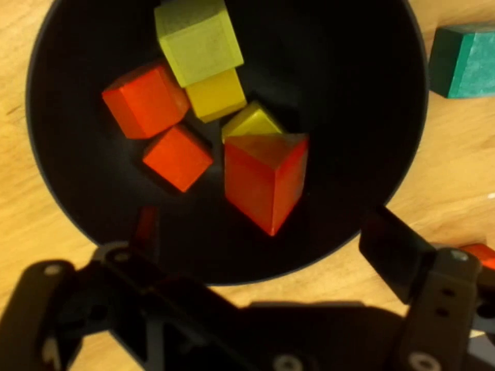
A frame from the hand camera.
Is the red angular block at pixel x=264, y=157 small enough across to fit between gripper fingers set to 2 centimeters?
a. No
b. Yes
a. No
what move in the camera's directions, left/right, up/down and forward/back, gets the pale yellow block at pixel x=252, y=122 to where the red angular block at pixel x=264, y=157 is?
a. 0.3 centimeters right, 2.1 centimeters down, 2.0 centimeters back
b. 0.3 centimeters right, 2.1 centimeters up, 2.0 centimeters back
a. 0.3 centimeters right, 2.1 centimeters down, 2.0 centimeters back
